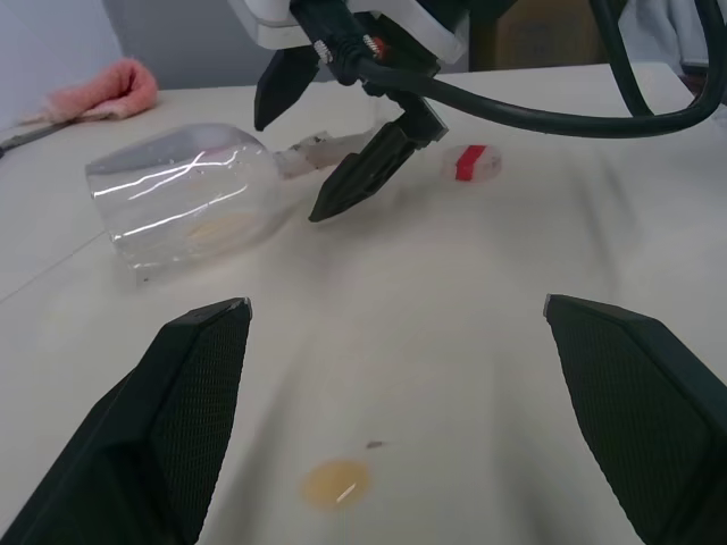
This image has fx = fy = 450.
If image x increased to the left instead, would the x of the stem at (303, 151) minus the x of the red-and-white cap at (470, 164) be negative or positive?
positive

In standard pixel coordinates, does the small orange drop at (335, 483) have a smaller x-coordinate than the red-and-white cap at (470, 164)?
yes

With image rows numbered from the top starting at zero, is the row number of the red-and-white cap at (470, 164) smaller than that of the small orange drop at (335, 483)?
yes

